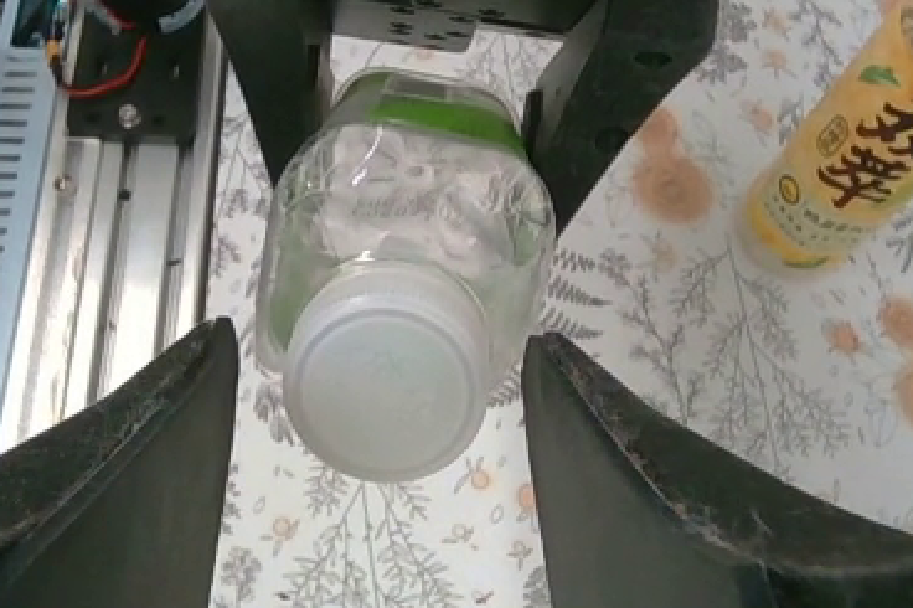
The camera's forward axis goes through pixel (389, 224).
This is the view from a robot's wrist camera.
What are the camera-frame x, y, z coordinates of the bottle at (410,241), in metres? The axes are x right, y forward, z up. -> [0.004, 0.170, -0.003]
